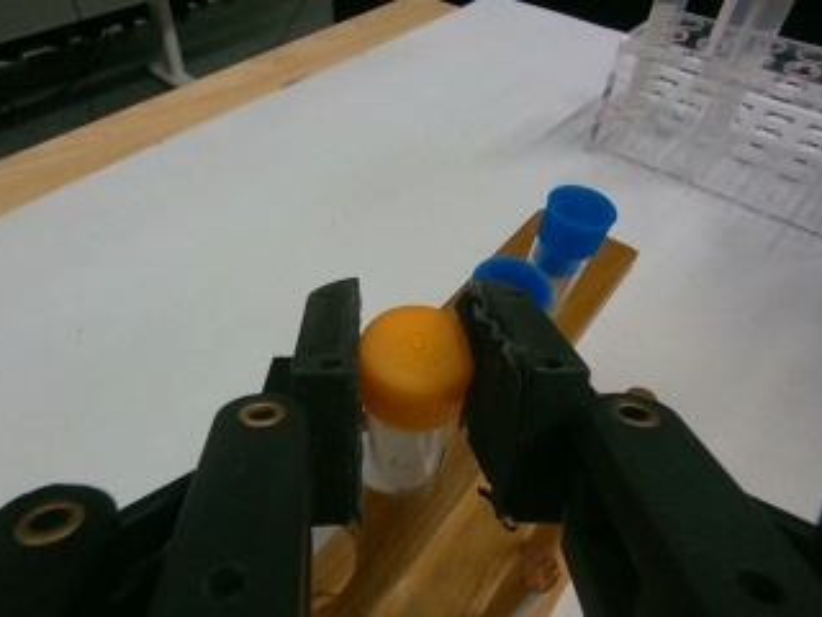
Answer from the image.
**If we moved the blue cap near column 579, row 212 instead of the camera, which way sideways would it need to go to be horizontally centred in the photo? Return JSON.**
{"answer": "left"}

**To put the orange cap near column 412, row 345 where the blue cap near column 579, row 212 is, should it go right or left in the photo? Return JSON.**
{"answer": "right"}

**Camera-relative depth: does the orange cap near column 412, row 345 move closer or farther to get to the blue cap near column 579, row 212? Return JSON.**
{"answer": "farther"}

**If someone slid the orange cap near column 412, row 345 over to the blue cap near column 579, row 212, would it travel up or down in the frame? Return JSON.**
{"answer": "up"}

